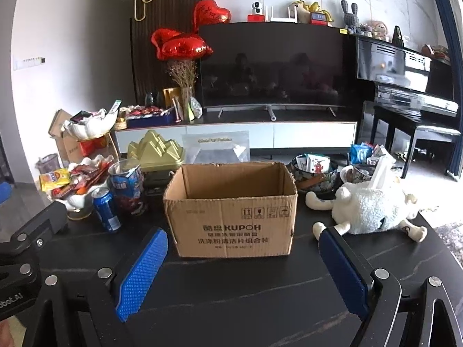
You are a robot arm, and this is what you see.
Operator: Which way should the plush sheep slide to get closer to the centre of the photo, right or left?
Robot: left
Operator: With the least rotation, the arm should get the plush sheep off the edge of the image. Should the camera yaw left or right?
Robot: left
